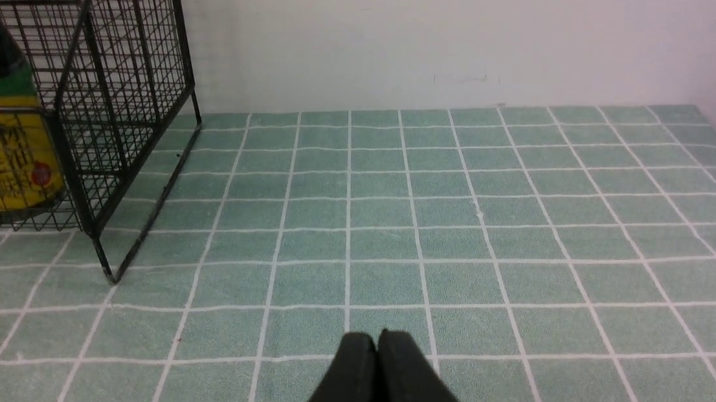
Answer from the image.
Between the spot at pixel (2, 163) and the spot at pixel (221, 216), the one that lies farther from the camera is the spot at pixel (221, 216).
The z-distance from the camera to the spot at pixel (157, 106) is 49 centimetres.
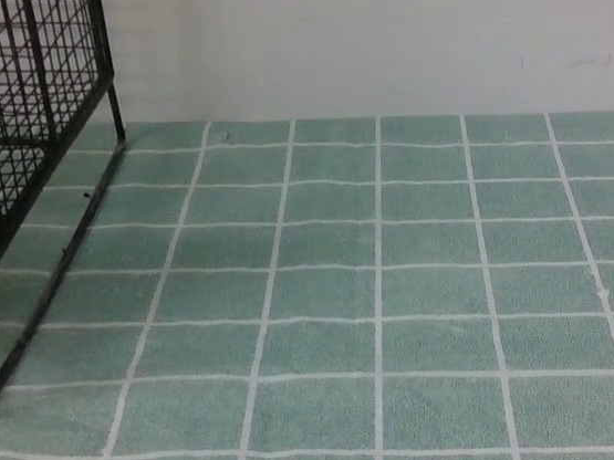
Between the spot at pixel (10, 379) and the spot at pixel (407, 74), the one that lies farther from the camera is the spot at pixel (407, 74).
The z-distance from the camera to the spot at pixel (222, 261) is 46 centimetres.
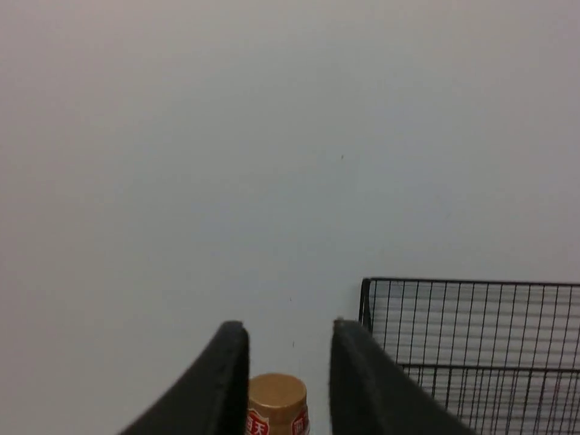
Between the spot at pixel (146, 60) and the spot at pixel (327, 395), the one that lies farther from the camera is the spot at pixel (327, 395).
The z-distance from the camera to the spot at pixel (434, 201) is 50 centimetres.
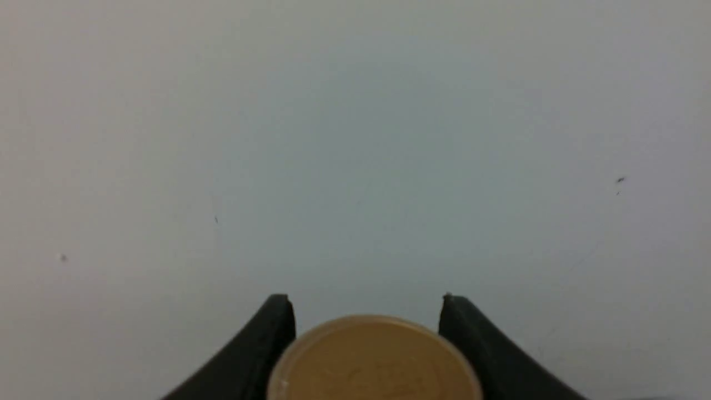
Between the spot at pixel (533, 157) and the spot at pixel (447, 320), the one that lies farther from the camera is the spot at pixel (533, 157).
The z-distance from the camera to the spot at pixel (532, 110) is 22 centimetres.
